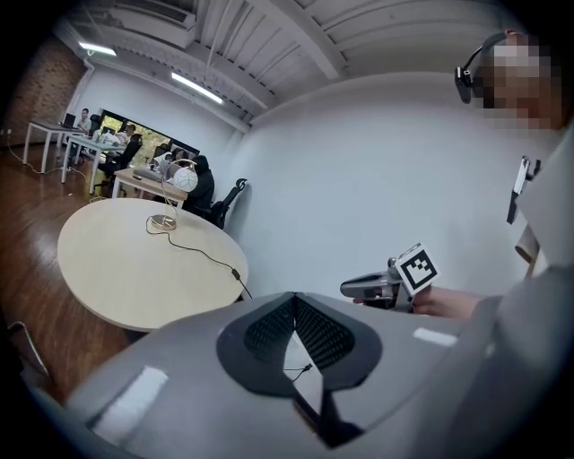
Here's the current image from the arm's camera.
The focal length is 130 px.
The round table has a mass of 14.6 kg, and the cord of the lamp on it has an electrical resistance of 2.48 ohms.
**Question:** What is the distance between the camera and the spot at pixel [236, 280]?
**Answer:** about 58.0 cm

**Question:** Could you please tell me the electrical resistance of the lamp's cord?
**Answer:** 2.48 ohms

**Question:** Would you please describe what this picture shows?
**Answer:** It is a wide-angle view of an office-like room, with a gripper in front of a pale round table, people at desks in the background and a person at the right holding a device with a printed marker.

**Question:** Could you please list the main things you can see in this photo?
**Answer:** I can see a round table with a lamp and its cord, desks with people sitting at them, chairs, ceiling lights, a black gripper and a person holding a device with a square black-and-white marker.

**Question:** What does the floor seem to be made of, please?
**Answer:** The floor seems to be made of wood.

